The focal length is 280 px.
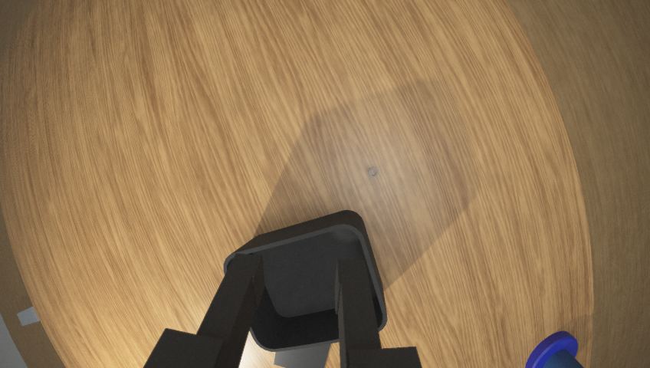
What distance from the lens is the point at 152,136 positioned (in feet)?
1.043

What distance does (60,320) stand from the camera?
39.6 cm

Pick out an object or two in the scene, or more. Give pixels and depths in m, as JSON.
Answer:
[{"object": "bin", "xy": [308, 280], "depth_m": 0.302}, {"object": "nut", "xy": [375, 174], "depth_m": 0.282}, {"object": "tile", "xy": [303, 357], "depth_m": 0.313}]

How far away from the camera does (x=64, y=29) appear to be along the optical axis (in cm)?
33.6

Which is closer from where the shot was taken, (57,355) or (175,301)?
(175,301)

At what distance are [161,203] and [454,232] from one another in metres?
0.353

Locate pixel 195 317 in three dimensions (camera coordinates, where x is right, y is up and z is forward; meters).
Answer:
(-0.176, -0.183, 0.331)

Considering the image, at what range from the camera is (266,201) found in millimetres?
304

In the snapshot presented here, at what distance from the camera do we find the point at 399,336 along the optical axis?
0.298 meters

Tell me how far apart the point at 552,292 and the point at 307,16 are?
18.02 inches

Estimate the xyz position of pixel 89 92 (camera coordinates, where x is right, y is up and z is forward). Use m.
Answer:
(-0.380, 0.148, 0.331)

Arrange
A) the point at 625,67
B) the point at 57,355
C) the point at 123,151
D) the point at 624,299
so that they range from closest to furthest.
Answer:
1. the point at 123,151
2. the point at 625,67
3. the point at 624,299
4. the point at 57,355

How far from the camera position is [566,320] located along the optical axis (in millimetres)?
267

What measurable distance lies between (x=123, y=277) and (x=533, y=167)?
0.580 meters

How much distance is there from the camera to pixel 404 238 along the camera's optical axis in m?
0.289

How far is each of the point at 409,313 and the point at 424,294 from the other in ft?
0.097

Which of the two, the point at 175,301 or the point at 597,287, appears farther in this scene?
the point at 597,287

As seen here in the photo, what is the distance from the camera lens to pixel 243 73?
11.68 inches
